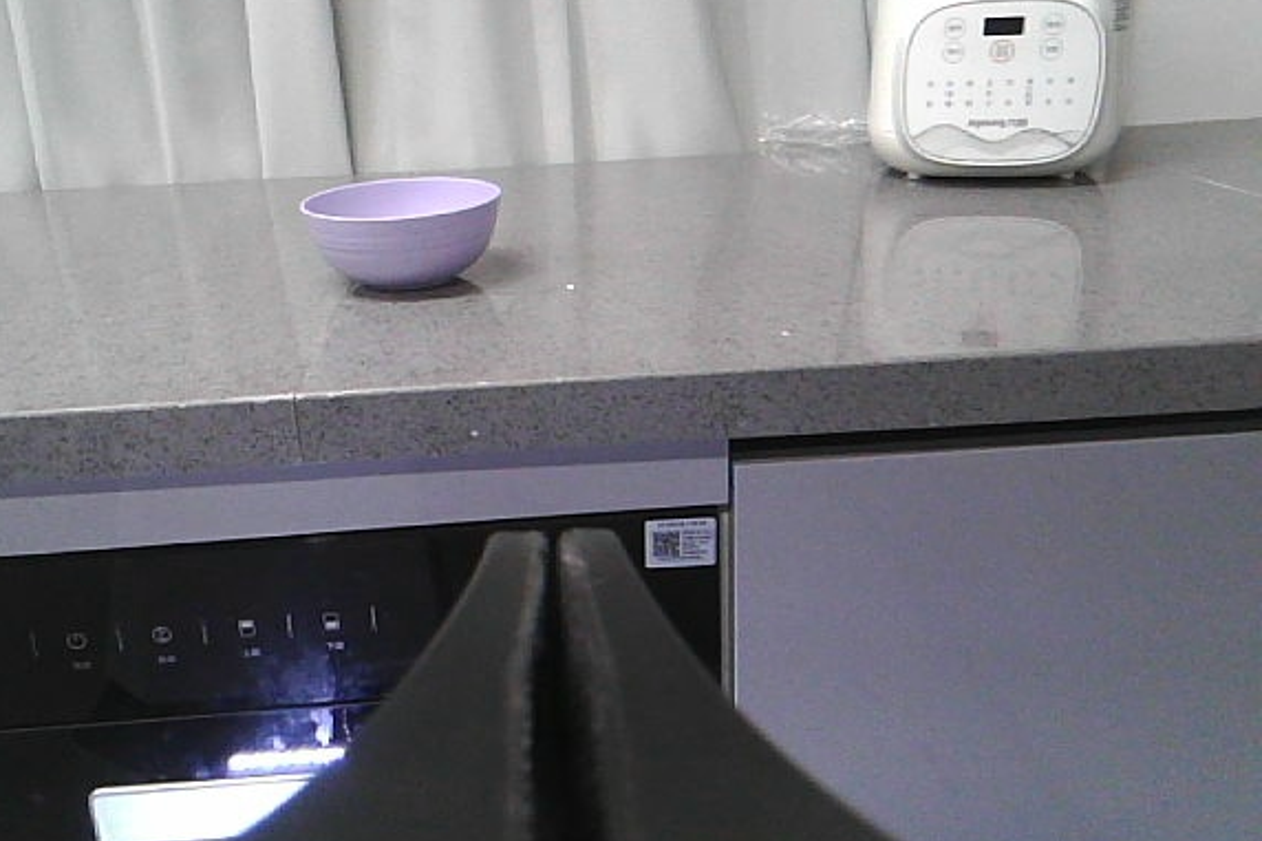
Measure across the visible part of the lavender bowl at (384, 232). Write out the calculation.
True span ≈ 11.4 cm
Endpoints: (312, 232), (490, 232)
Span in pixels = 490 − 312 = 178 px
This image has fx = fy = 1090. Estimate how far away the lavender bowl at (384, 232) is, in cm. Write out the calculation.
Depth = focal length × true span ÷ span in pixels = 1090 × 11.4 ÷ 178 = 69.8 cm
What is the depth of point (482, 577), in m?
0.10
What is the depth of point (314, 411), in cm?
55.9
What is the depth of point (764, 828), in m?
0.07
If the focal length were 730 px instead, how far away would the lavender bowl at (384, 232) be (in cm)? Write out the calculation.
Depth = focal length × true span ÷ span in pixels = 730 × 11.4 ÷ 178 = 46.8 cm
